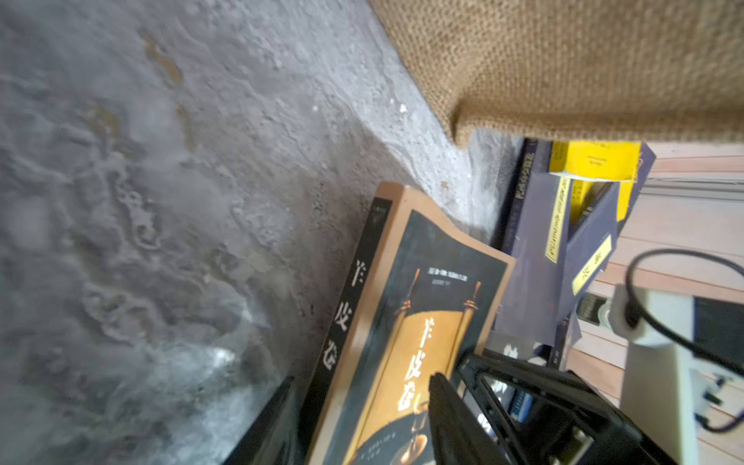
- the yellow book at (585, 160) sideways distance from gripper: Right 211 millimetres.
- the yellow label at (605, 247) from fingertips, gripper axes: Right 343 millimetres, down 91 millimetres, forward 262 millimetres.
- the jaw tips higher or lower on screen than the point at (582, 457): Higher.
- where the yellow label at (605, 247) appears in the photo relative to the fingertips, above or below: Above.
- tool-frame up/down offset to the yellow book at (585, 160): Up 37 millimetres.
